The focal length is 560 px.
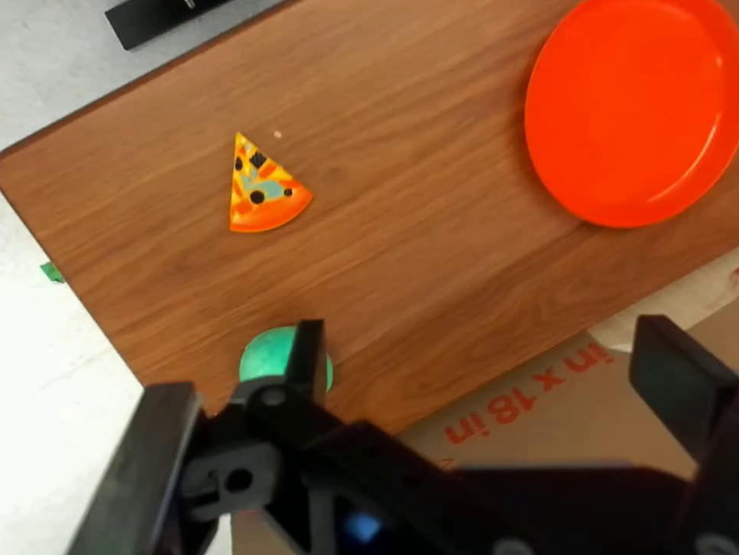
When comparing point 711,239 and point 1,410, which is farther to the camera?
point 1,410

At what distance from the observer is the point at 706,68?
44.8 cm

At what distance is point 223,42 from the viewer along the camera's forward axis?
39.5 centimetres

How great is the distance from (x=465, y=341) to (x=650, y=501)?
389mm

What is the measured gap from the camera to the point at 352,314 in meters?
0.454

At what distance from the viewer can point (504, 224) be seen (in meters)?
0.456

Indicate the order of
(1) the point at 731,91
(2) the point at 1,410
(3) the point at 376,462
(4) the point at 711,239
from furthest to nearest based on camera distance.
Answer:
(2) the point at 1,410 > (4) the point at 711,239 > (1) the point at 731,91 > (3) the point at 376,462

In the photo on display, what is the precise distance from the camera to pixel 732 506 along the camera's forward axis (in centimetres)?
7.5

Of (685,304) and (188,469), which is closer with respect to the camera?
(188,469)

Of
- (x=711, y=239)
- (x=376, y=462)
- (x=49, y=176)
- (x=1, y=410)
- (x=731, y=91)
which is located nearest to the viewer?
(x=376, y=462)

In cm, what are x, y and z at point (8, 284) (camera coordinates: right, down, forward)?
(-68.6, 1.3, 109.1)

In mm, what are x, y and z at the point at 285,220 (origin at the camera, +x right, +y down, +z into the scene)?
(-61, -41, 413)

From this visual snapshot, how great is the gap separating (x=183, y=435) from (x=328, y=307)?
348 mm

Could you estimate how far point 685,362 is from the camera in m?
0.134

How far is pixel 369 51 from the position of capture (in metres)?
0.411

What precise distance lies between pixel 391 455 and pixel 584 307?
43.2 centimetres

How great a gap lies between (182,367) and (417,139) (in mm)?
253

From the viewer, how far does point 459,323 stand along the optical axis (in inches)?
18.49

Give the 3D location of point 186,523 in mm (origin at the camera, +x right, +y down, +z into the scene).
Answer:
(-27, 37, 85)

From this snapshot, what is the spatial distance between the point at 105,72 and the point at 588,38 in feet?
2.875

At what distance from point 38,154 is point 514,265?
0.361 meters

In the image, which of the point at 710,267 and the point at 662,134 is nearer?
the point at 662,134

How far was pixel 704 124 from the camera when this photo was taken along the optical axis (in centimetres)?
46.2
